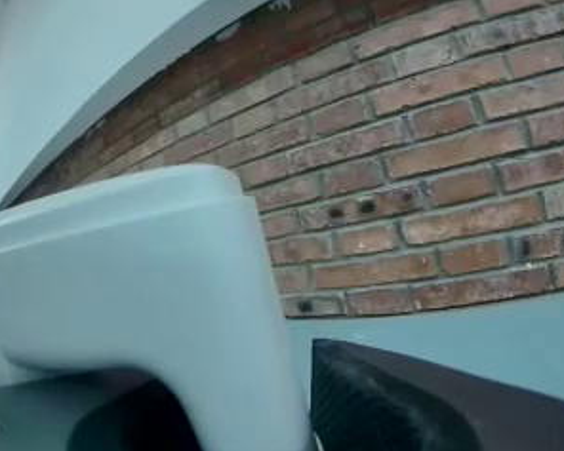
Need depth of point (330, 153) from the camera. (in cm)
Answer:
Its depth is about 52.7 centimetres.
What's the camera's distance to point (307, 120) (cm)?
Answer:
Maybe 54.0 centimetres.
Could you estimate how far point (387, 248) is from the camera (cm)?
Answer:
Maybe 49.9 centimetres.
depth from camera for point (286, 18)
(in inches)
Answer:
About 20.6 inches from the camera.
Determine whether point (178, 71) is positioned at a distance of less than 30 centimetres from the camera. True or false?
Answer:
False.
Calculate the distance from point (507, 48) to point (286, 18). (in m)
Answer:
0.432 metres
